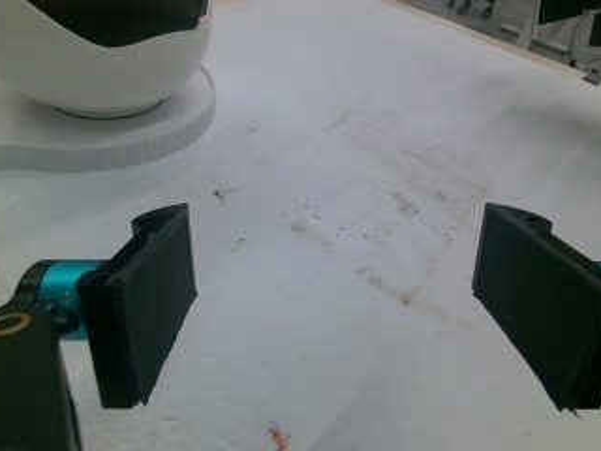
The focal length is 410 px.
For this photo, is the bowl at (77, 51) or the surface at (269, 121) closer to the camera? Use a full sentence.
Of the bowl at (77, 51) and the surface at (269, 121), the one in front from the camera's view is the bowl at (77, 51).
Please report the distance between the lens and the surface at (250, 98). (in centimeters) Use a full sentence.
The surface at (250, 98) appears at a camera distance of 33.2 cm.
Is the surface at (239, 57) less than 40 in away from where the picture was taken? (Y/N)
Y
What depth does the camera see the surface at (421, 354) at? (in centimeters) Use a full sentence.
The surface at (421, 354) has a depth from the camera of 18.4 cm.
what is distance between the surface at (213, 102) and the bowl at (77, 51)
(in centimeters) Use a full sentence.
Going straight from the surface at (213, 102) to the bowl at (77, 51) covers 10.7 cm.
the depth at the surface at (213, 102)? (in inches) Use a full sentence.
In camera coordinates, the surface at (213, 102) has a depth of 11.5 in.
